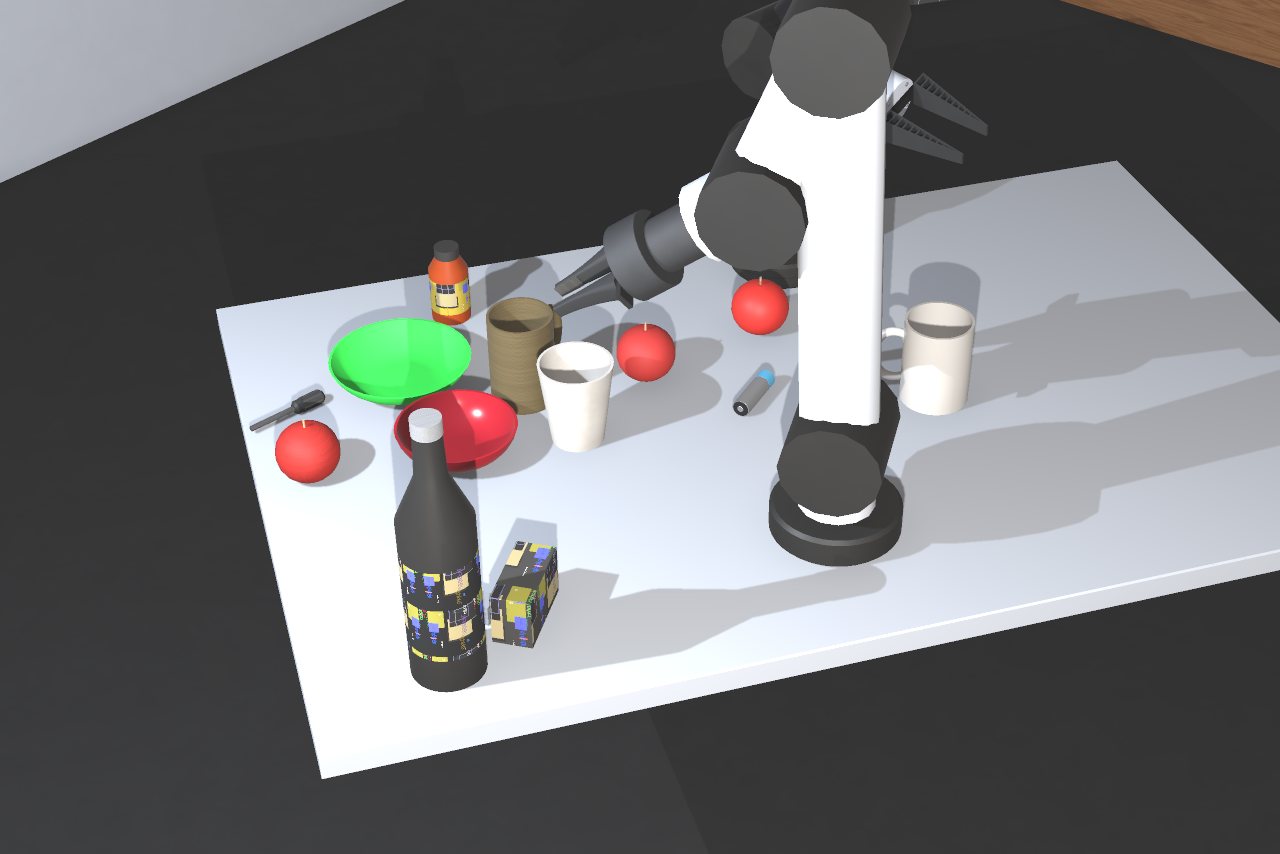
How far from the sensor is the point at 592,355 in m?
2.252

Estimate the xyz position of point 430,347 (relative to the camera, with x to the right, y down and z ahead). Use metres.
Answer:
(-0.250, -0.095, 2.403)

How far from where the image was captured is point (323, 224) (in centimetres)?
423.5

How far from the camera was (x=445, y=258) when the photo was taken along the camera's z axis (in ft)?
7.930

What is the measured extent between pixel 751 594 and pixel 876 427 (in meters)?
0.213

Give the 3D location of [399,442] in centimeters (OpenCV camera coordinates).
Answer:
(-26.4, 1.7, 220.8)

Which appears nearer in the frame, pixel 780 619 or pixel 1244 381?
pixel 780 619

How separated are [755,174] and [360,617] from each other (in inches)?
23.71

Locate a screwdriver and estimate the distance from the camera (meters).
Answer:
(295, 407), 2.309 meters

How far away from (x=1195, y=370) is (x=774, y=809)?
93.1 centimetres

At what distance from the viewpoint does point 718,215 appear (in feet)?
6.237

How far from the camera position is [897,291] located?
2511 millimetres

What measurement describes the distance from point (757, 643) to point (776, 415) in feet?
1.263

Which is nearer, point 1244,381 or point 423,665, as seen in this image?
point 423,665

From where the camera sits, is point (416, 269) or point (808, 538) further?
point (416, 269)

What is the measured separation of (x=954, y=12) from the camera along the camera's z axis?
5.023 metres

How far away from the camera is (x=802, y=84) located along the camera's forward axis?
1784 mm

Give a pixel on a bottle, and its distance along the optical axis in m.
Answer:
(439,567), 1.854 m

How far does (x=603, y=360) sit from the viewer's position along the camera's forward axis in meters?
2.243
